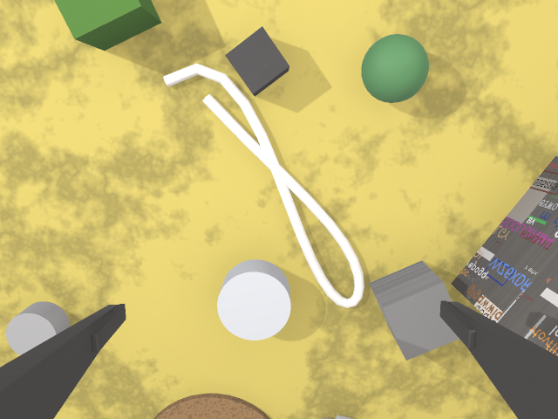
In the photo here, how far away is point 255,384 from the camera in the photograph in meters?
0.262

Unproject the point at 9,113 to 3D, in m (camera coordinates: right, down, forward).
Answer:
(-0.144, -0.052, 0.228)

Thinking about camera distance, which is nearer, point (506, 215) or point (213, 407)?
point (506, 215)

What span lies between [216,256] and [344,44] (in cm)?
13.4

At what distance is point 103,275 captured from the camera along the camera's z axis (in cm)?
24.7

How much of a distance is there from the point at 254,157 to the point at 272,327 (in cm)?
9.3

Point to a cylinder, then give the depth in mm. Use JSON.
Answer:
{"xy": [255, 300], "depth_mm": 229}

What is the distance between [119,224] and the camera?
24.1 centimetres

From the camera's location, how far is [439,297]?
0.215m

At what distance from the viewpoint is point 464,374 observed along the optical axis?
0.857 ft

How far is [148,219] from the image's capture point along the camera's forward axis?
0.240m

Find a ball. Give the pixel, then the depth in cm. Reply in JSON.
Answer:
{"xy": [395, 68], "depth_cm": 19.3}

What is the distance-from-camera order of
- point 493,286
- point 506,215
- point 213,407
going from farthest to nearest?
1. point 213,407
2. point 506,215
3. point 493,286

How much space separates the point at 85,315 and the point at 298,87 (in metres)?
0.181

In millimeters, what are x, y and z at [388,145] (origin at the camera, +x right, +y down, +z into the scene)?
(60, -35, 232)

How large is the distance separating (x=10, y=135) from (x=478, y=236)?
0.265 meters

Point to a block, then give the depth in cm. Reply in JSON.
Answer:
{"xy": [414, 309], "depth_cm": 21.7}

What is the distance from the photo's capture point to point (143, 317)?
0.253 m

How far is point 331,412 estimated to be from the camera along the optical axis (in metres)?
0.267

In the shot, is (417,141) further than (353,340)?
No

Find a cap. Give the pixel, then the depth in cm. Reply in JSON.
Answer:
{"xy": [36, 326], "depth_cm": 23.7}
